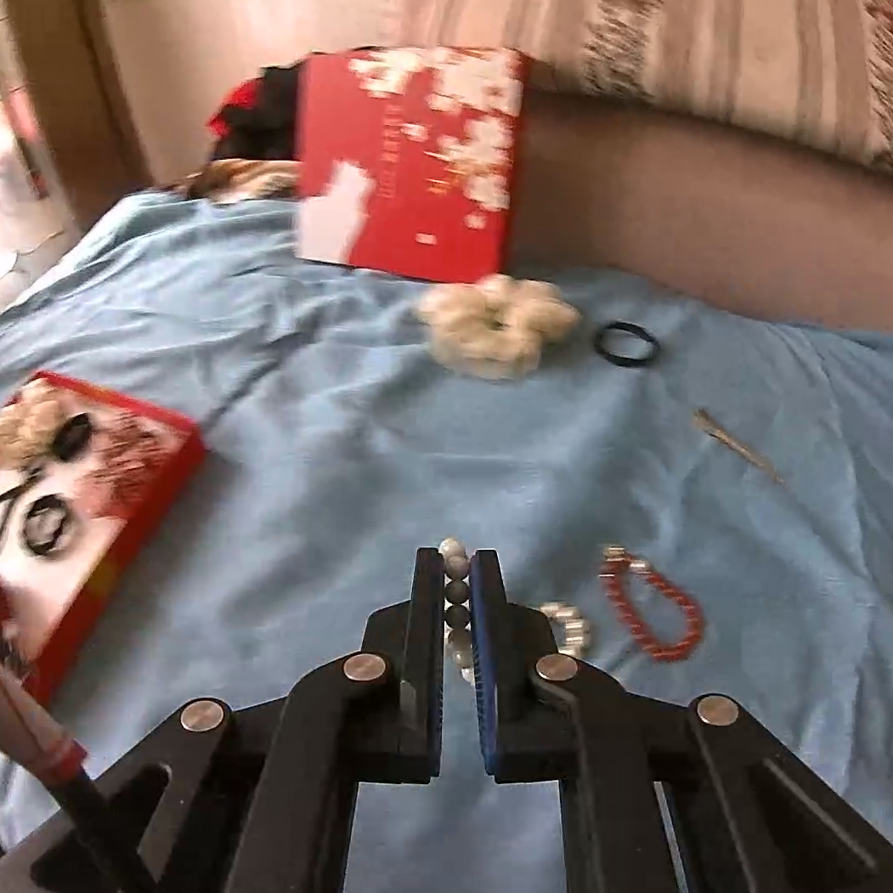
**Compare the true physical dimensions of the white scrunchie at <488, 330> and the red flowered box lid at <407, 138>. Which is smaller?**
the white scrunchie

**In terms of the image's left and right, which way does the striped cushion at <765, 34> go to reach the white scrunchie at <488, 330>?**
left

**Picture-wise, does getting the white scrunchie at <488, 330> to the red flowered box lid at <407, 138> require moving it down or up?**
up

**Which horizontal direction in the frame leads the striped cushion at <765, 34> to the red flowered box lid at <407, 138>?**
left

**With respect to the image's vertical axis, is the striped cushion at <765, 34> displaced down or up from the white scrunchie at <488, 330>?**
up

